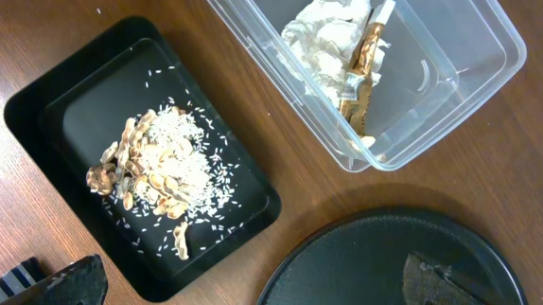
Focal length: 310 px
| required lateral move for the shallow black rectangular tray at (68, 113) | left |
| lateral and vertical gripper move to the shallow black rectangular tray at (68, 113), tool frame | left by 220 mm / down by 35 mm |
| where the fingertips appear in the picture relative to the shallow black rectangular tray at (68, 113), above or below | below |
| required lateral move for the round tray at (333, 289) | right |
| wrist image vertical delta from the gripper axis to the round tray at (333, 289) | down by 242 mm |
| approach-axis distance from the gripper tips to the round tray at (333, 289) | 205 mm |
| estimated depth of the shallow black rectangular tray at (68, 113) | 358 mm |
